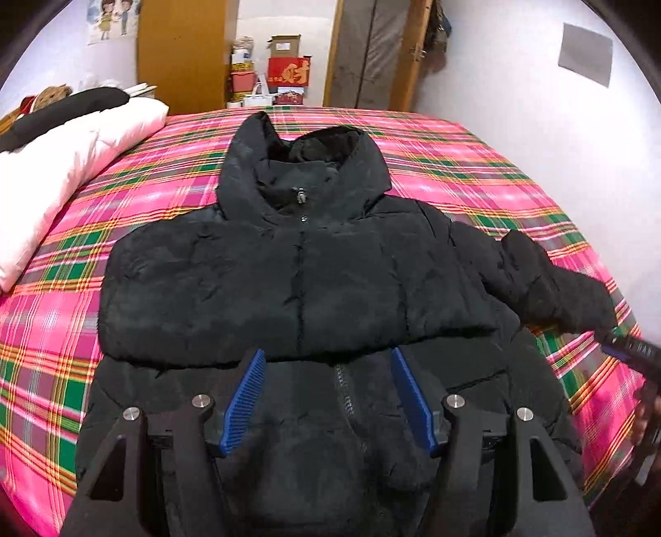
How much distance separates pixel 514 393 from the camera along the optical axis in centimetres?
17.5

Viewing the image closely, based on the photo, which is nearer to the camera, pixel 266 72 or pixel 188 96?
pixel 188 96

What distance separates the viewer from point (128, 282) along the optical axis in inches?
7.50

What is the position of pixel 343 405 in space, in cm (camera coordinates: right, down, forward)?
(1.3, 9.2, 17.5)

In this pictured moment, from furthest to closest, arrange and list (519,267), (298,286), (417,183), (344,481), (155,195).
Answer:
1. (417,183)
2. (155,195)
3. (519,267)
4. (298,286)
5. (344,481)

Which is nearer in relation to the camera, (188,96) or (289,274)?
(289,274)

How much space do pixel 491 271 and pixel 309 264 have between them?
0.752 feet

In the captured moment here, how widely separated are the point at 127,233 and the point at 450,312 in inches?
18.23

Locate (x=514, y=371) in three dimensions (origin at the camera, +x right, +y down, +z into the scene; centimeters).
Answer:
(18.8, 8.9, 19.0)

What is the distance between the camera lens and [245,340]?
18.9 cm

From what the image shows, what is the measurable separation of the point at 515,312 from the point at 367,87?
308.2 centimetres

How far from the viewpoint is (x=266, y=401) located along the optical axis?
6.62 inches

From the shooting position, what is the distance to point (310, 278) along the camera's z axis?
218 millimetres

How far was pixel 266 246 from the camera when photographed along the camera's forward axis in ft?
0.777

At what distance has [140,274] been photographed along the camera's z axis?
0.661 feet

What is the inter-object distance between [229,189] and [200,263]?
137mm

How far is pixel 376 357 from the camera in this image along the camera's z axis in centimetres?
20.3

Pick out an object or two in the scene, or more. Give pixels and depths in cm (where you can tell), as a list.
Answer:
- white pillow [78, 152]
- pink plaid bed [474, 165]: 60.9 cm
- black hooded puffer jacket [298, 281]: 21.6 cm
- wooden cabinet [181, 54]
- door [380, 54]
